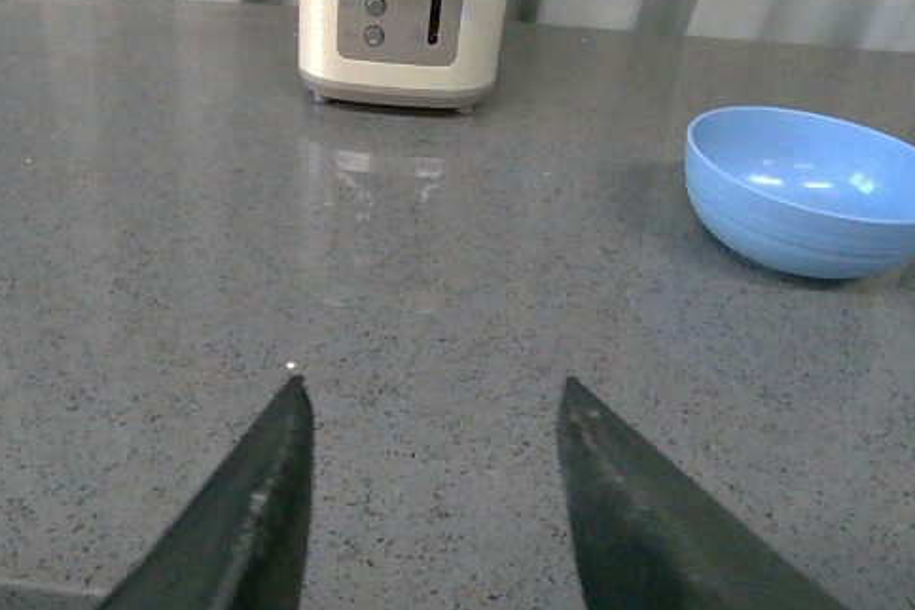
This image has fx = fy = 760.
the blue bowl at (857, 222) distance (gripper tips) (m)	0.33
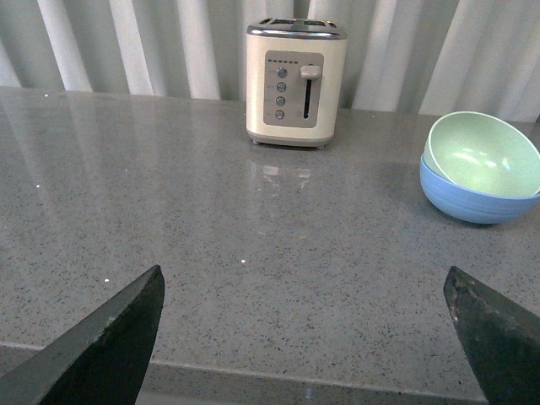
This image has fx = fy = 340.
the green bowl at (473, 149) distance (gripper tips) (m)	0.44
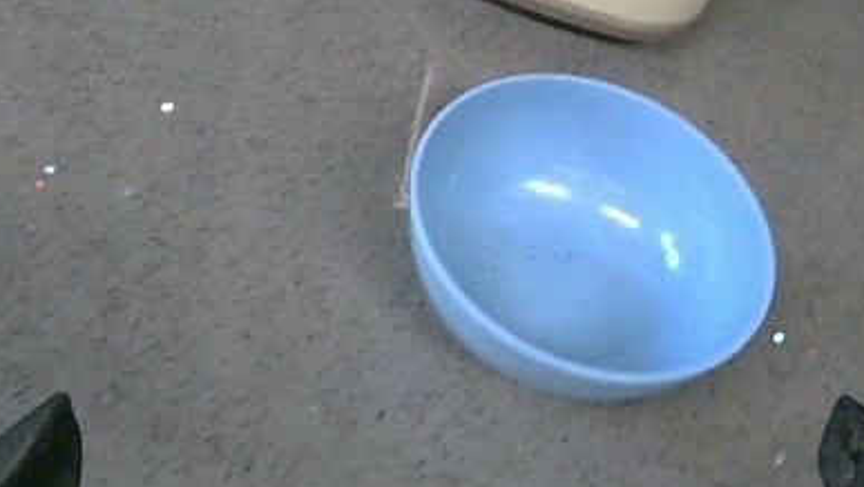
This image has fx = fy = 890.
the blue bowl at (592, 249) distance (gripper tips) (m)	0.28
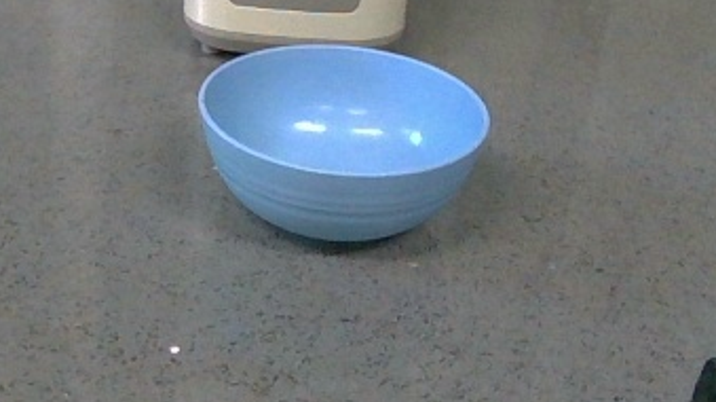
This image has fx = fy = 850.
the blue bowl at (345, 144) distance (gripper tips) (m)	0.35
